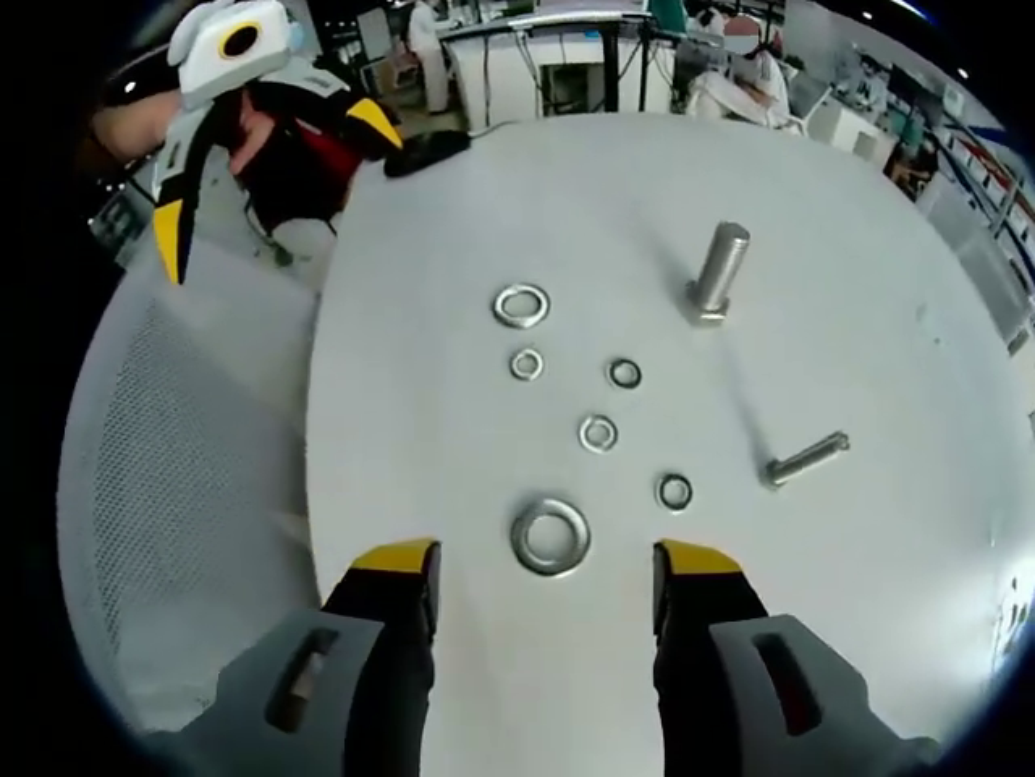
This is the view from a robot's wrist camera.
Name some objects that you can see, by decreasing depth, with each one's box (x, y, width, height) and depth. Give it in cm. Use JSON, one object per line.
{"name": "silver metal washer", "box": [509, 348, 34, 34], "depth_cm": 18.5}
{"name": "silver metal washer", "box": [606, 358, 36, 32], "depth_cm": 17.9}
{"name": "silver metal bolt", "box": [687, 222, 63, 100], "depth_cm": 17.0}
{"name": "silver metal washer", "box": [579, 414, 39, 39], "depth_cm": 16.6}
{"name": "silver metal washer", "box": [655, 473, 39, 40], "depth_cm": 14.8}
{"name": "silver metal washer", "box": [511, 499, 79, 77], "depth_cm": 14.6}
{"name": "silver metal bolt", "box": [763, 432, 88, 57], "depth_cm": 13.7}

